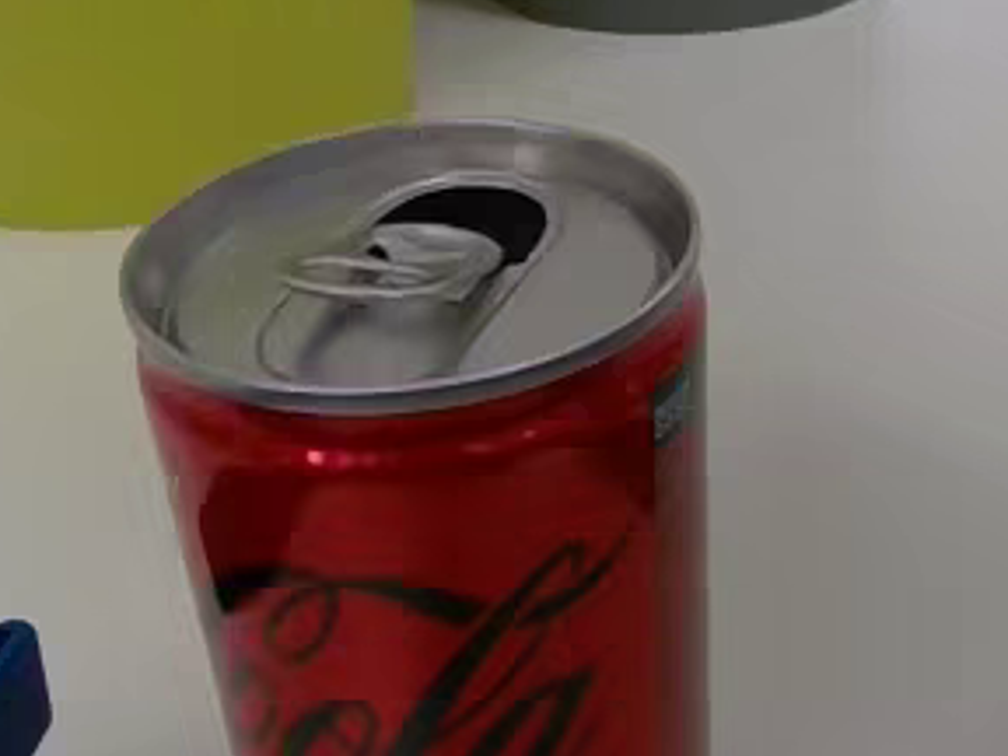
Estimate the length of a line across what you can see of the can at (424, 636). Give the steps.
Physical size ~ 4.7 cm
Opposite edges: (217, 679), (700, 579)
Apparent size = sqrt((700 - 217)**2 + (679 - 579)**2) = 493 px
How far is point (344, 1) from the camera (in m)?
0.380
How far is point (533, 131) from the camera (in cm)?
14.3
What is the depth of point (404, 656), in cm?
11.6
